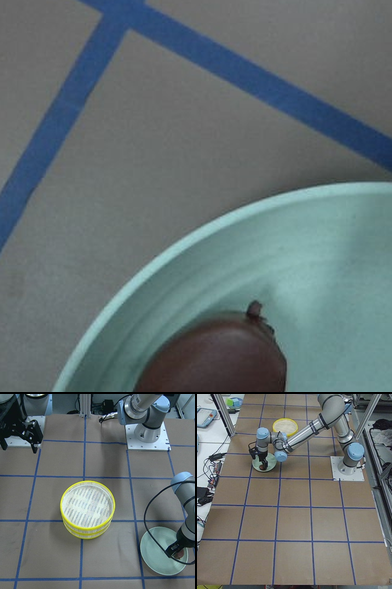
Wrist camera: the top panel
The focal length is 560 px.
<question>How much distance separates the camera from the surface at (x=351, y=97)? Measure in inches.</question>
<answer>7.4</answer>
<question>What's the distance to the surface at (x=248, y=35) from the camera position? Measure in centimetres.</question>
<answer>18.9</answer>
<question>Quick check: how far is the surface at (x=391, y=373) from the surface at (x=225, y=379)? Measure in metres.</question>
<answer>0.066</answer>
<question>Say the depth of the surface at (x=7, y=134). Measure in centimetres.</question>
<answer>18.8</answer>
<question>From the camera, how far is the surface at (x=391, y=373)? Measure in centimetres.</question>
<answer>17.7</answer>
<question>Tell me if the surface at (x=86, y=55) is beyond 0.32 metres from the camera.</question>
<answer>no</answer>
